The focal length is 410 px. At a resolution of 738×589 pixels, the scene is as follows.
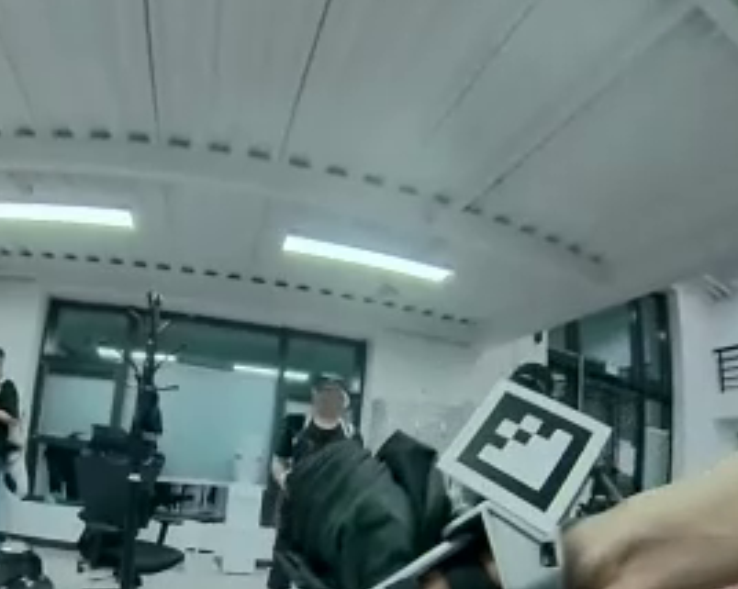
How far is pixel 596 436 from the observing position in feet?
0.622

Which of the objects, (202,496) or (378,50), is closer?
(378,50)

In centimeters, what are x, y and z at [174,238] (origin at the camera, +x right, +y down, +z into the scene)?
(-167.0, -57.1, 352.5)

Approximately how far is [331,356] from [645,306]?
245.40 inches

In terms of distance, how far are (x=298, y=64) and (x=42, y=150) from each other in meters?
1.630

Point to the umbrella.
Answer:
(356, 518)

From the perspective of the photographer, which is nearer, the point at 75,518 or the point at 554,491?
the point at 554,491

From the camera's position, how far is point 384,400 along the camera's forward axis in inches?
162.84

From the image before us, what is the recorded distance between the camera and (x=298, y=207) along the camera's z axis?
3189mm

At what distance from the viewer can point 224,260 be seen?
3.936 m

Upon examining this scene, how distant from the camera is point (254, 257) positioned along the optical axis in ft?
12.730

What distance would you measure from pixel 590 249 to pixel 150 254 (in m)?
3.845

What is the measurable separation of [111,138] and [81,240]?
1.587 meters

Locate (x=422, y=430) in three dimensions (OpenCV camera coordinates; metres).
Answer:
(0.575, 1.337, 4.082)

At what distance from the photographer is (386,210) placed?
2.873 m

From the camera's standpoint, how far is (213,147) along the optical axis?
254.3cm

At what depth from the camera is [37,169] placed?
7.103 ft

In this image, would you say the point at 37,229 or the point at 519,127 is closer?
the point at 519,127
